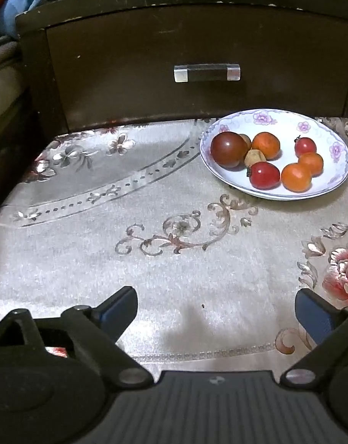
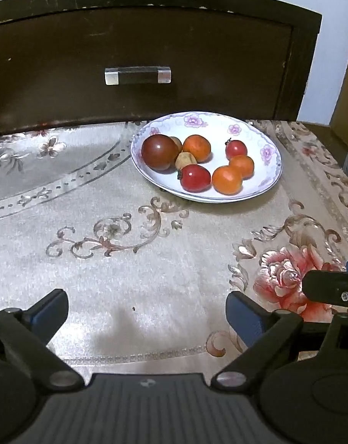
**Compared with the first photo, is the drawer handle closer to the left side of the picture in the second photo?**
Yes.

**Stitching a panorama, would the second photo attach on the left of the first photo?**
No.

